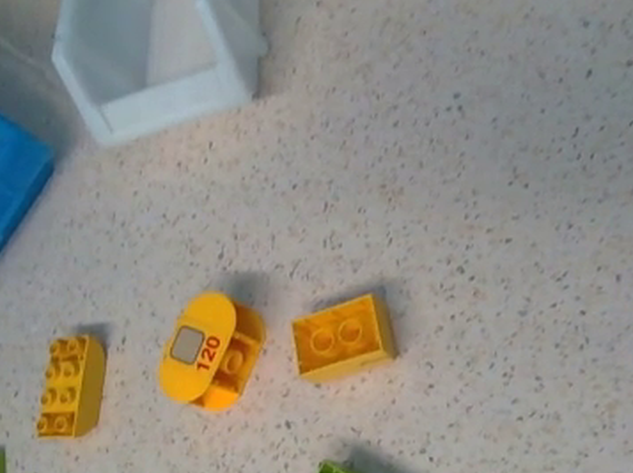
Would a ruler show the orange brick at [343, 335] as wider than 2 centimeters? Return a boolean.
True
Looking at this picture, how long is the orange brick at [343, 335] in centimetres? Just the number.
5.2
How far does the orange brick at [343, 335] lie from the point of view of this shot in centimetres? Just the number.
35.5
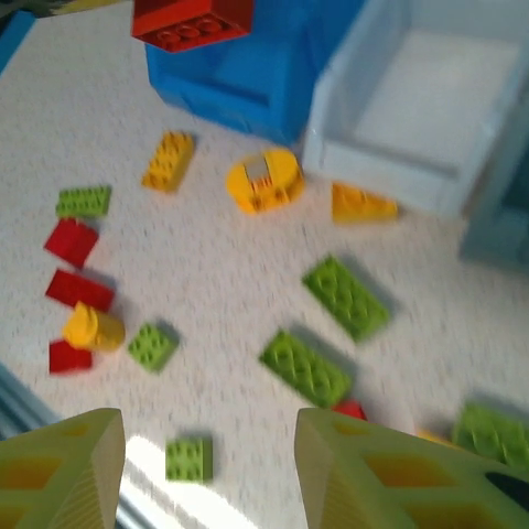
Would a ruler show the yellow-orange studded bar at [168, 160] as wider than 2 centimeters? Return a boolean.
True
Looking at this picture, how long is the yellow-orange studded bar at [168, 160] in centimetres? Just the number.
6.2
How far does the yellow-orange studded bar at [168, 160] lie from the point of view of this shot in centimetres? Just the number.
42.1
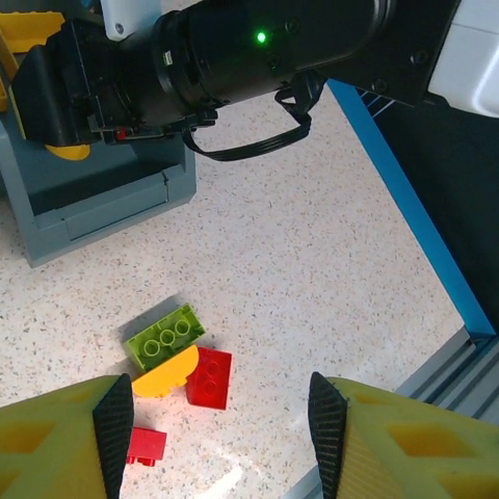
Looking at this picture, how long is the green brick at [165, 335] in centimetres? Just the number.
6.7
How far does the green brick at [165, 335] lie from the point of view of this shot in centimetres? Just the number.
34.9
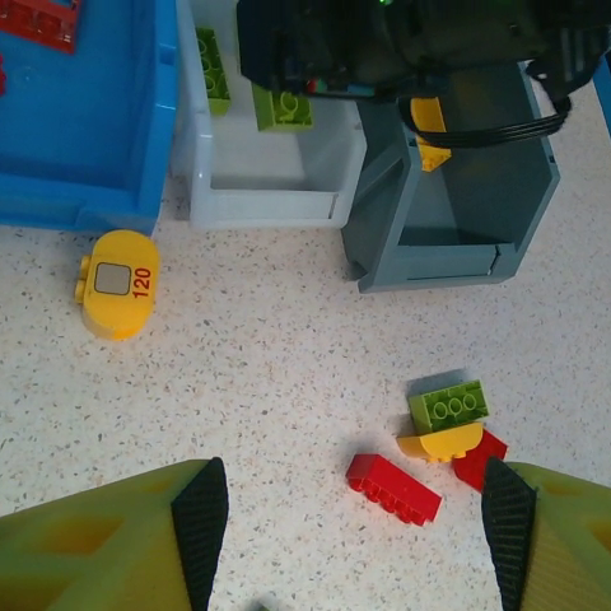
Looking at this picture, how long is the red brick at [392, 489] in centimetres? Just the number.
7.0
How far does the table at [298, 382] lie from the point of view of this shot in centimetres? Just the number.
36.4
